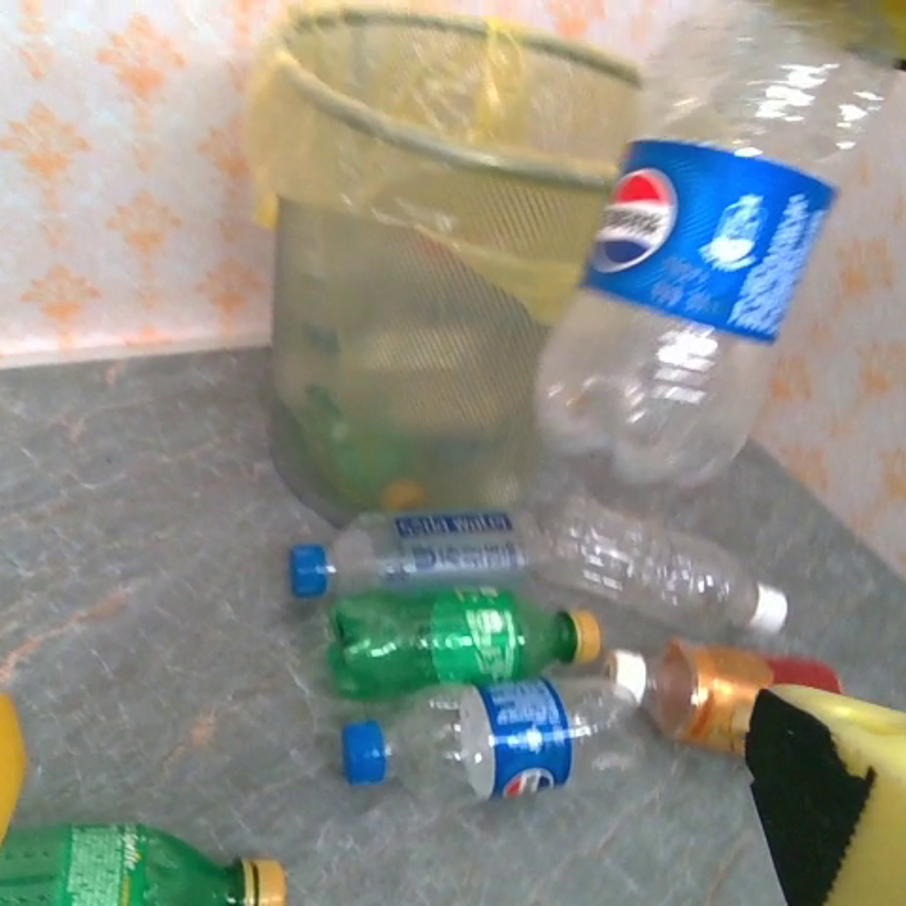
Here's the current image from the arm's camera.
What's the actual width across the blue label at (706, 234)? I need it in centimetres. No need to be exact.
5 cm or so.
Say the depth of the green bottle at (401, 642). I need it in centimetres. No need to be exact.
It's 40 cm away.
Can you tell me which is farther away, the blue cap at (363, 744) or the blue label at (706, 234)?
It would be the blue cap.
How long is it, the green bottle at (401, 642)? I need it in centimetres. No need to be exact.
Approximately 16 cm.
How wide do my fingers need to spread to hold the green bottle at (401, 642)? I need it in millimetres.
Looks like 52 mm.
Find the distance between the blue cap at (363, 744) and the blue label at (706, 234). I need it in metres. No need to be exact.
0.29 m
